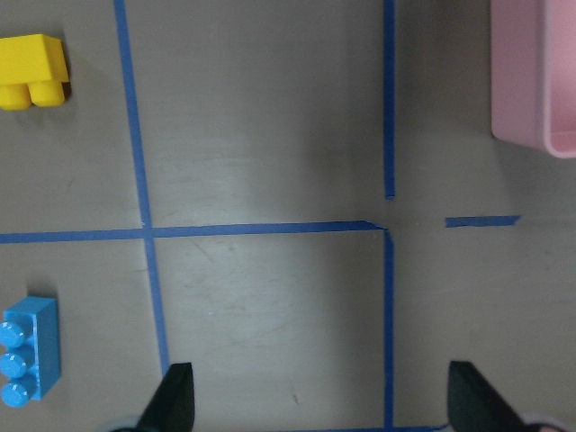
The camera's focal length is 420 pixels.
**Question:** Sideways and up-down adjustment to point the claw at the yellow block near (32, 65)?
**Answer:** left 231 millimetres; up 163 millimetres

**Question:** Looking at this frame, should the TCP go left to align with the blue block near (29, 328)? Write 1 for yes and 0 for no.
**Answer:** 1

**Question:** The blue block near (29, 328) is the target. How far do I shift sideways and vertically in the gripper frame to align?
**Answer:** left 266 millimetres; down 76 millimetres

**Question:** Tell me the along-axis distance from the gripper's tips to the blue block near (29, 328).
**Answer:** 231 millimetres

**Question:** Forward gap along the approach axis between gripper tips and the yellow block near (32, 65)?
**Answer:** 208 millimetres

